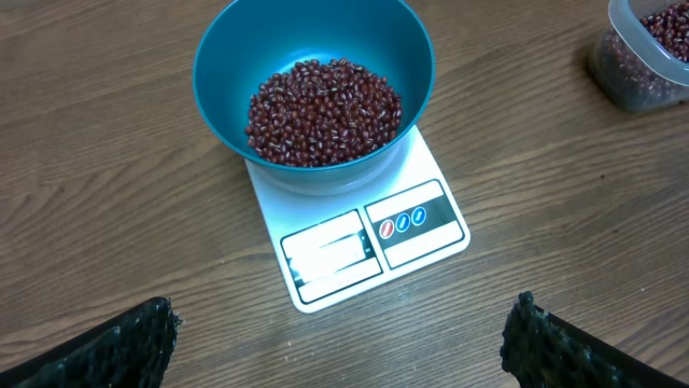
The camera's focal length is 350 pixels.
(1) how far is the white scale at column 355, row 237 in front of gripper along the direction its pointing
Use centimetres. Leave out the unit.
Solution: 16.8
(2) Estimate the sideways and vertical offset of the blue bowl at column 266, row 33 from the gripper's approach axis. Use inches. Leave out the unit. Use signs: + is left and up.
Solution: +2.6, +2.5
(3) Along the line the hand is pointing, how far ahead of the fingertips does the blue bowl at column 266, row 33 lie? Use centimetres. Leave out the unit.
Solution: 25.0
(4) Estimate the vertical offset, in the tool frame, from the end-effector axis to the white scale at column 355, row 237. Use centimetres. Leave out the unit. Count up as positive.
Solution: -8.3
